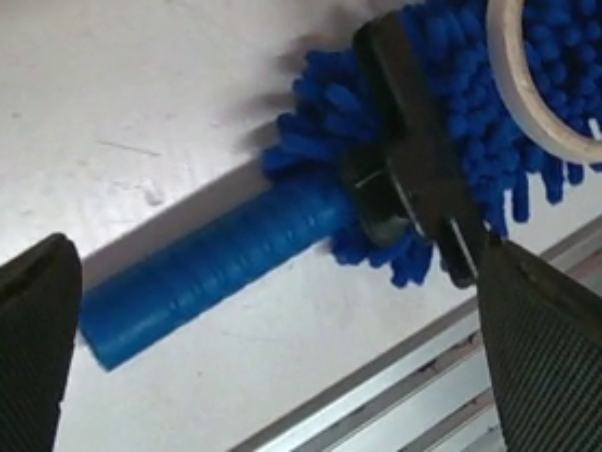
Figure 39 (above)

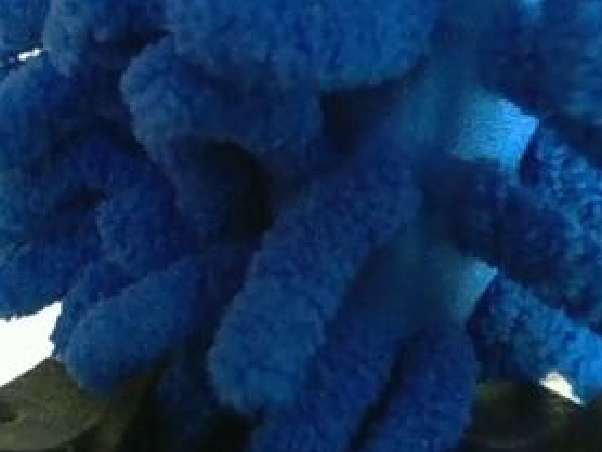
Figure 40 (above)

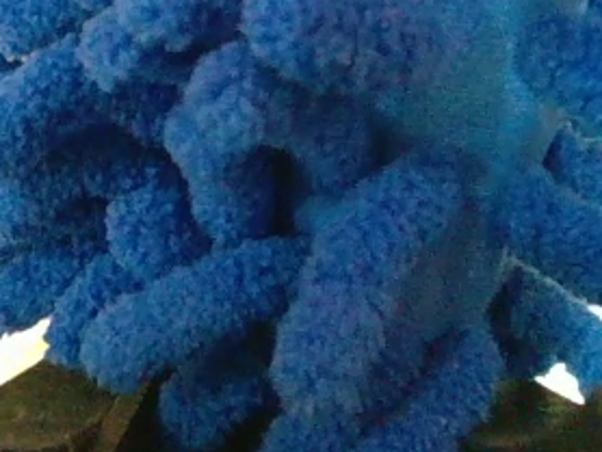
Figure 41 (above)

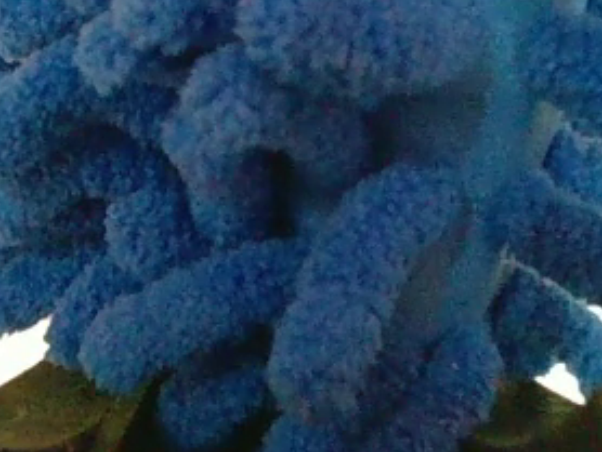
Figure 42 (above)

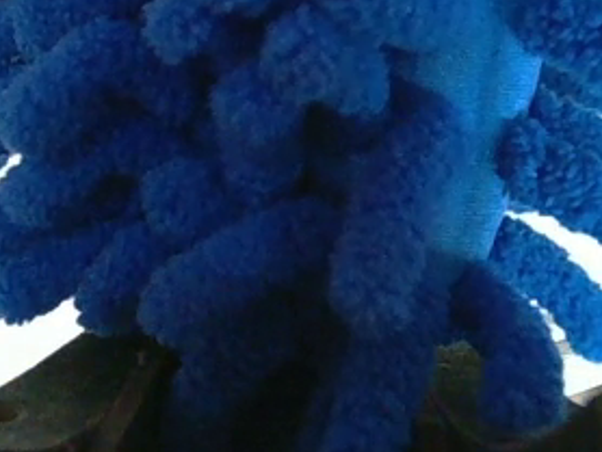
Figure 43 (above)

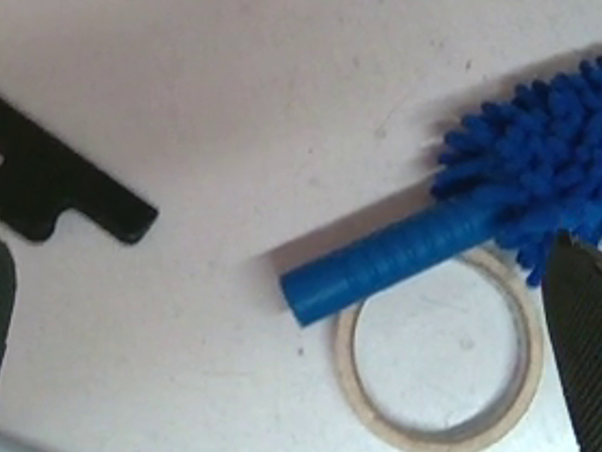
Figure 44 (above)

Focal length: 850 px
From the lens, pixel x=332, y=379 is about 0.377 m away.
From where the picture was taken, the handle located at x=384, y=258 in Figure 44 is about 0.356 m away.
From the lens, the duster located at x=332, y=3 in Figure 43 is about 0.072 m away.
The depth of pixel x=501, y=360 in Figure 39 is 0.136 m.
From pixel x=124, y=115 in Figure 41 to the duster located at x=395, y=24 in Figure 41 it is 0.030 m.
